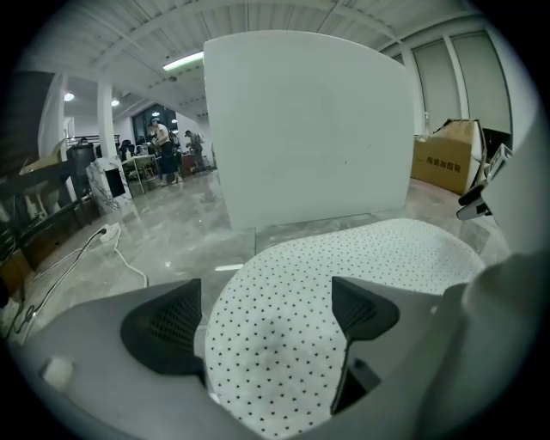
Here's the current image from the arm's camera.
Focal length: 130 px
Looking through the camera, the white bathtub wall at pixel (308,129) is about 11.5 inches away.
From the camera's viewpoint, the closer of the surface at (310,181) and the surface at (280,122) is the surface at (280,122).
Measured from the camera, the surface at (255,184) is 13.9 inches away.
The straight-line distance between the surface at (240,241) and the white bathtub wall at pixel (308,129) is 14.2 inches.
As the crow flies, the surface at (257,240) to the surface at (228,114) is 13.6 inches.
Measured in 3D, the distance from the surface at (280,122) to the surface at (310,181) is 7.1 inches.
